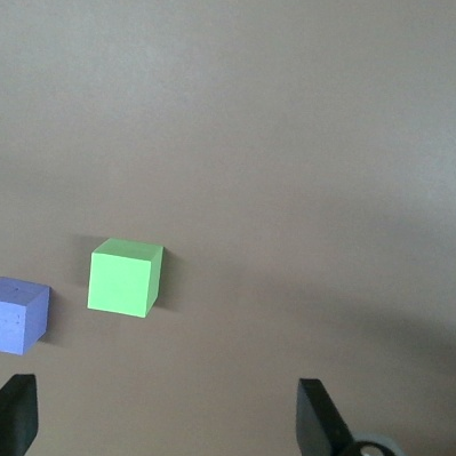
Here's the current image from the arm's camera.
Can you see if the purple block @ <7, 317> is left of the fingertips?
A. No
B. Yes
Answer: B
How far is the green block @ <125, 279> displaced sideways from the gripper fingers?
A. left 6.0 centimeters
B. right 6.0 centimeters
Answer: A
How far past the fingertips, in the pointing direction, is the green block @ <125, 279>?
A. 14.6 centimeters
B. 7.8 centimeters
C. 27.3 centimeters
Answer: C
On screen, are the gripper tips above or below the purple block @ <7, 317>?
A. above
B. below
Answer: B
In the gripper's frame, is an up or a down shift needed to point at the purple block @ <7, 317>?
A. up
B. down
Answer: B
